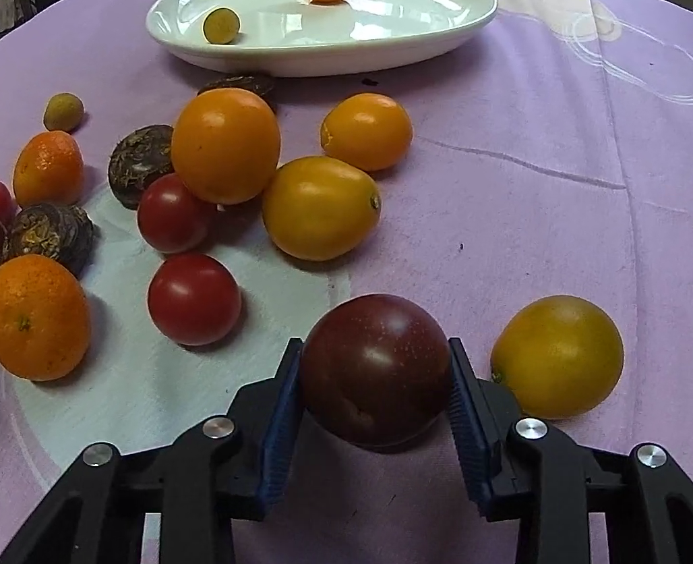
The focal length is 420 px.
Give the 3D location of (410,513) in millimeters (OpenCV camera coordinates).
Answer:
(17, 68, 106)

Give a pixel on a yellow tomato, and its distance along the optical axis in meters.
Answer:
(558, 356), 0.100 meters

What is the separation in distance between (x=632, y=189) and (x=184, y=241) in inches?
8.23

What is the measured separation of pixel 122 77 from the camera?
0.773 ft

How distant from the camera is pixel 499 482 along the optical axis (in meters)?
0.07

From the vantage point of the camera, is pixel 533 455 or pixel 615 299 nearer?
pixel 533 455

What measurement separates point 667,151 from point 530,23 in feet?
0.55

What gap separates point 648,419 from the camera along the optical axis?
0.11 metres

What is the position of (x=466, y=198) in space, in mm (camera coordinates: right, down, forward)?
(51, -36, 171)

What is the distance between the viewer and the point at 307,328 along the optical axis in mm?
141

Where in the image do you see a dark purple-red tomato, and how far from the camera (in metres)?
(375, 370), 0.097 metres

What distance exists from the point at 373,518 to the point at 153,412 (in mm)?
76

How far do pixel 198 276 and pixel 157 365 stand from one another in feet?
0.12

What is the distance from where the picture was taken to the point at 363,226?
0.14 m

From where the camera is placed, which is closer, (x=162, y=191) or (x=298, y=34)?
(x=162, y=191)

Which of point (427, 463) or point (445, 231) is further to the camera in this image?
point (445, 231)

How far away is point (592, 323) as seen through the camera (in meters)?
0.10

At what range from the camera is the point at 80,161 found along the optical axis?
0.17 m

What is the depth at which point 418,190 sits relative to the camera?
0.570ft
